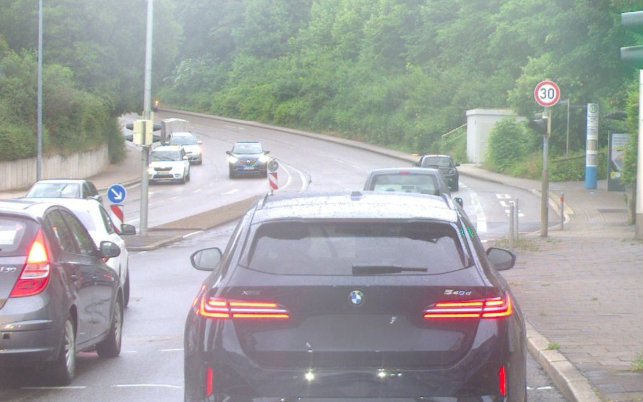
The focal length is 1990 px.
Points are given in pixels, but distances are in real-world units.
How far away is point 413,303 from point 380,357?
1.01 ft

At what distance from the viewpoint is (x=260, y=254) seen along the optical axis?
9.81 m

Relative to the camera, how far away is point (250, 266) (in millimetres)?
9801

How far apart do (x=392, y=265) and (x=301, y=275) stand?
1.48 ft

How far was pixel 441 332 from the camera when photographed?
9.74 m

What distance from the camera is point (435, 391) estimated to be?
964 centimetres

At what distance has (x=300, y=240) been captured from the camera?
986cm

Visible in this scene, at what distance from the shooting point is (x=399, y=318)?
970 centimetres

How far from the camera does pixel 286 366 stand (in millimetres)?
9757

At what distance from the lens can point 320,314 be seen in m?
9.67

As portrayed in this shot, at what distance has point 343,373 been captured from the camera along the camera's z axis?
9.70m

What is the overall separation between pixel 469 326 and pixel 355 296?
0.58 meters

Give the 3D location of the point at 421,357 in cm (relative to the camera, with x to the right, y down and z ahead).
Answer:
(49, 76, 969)

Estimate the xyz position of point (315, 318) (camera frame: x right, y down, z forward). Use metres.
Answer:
(-0.03, 0.57, 9.75)

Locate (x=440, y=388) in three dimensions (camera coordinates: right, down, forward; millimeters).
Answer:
(585, 916, 9726)
